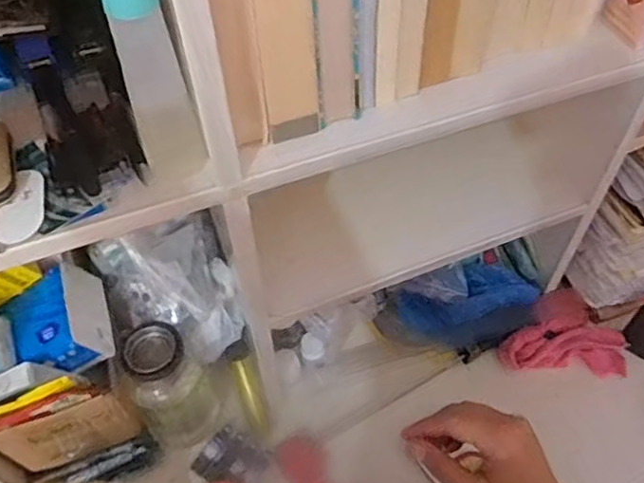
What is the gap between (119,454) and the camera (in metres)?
0.76

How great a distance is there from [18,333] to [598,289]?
71.0cm

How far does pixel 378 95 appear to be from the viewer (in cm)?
49.9

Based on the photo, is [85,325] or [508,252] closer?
[85,325]

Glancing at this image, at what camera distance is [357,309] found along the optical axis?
818mm

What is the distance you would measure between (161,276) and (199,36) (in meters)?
0.37

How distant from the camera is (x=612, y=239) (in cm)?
78.5

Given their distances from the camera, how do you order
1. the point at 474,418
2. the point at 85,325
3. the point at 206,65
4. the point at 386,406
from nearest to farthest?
1. the point at 206,65
2. the point at 474,418
3. the point at 85,325
4. the point at 386,406

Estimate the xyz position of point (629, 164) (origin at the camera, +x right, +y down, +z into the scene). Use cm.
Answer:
(37.2, -9.3, 72.3)

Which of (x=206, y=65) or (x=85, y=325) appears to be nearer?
(x=206, y=65)

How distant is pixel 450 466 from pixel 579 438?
0.46m

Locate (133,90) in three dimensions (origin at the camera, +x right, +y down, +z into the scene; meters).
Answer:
(-0.121, -0.099, 0.413)

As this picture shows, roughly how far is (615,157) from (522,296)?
24.6 cm

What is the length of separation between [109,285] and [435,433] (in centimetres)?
41.0

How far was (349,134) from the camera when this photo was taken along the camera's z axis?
1.673ft

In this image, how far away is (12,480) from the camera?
0.73m

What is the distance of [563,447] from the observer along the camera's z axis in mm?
823

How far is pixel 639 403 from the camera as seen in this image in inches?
32.28

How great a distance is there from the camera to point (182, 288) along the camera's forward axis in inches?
27.03

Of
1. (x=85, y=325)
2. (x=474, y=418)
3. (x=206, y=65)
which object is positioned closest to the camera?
(x=206, y=65)

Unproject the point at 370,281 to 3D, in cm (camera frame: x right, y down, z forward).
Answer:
(5.4, 4.2, 68.1)

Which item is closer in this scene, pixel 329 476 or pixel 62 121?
pixel 62 121

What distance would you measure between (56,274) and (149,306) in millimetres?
98
